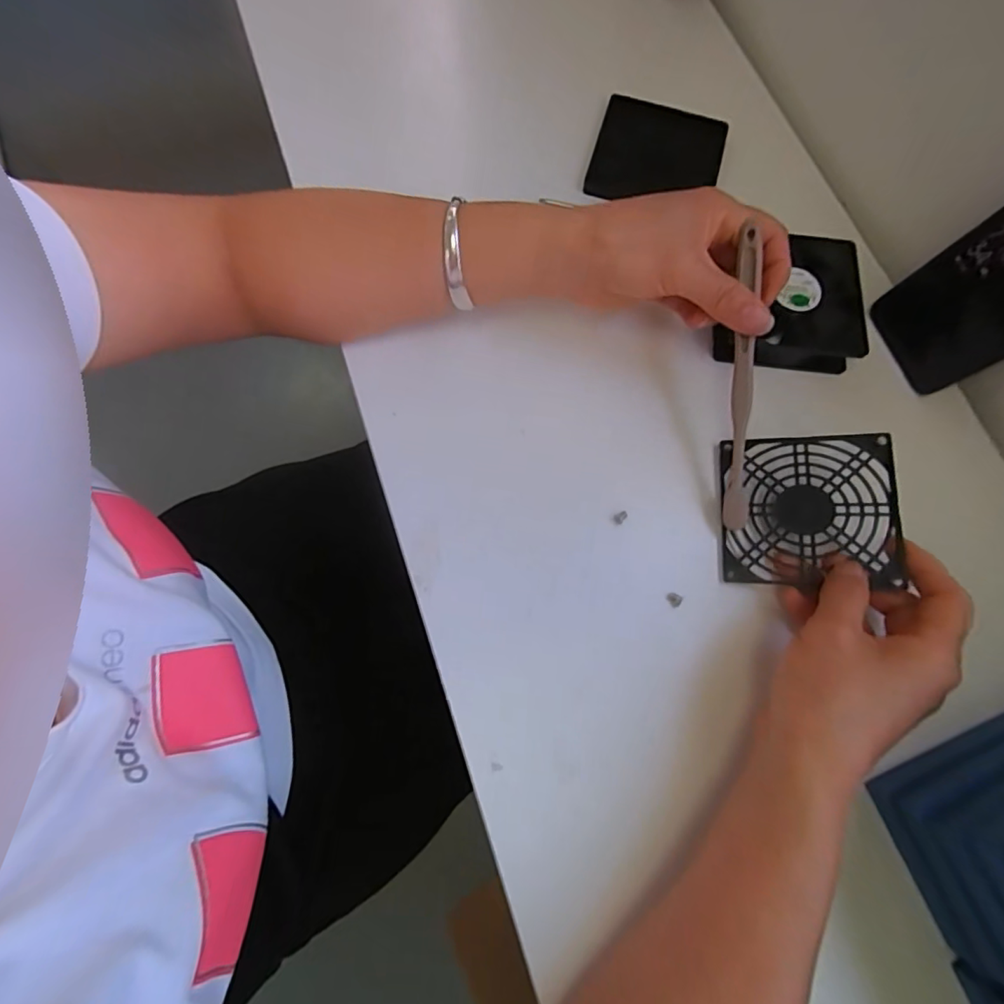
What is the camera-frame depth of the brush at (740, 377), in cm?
29.7
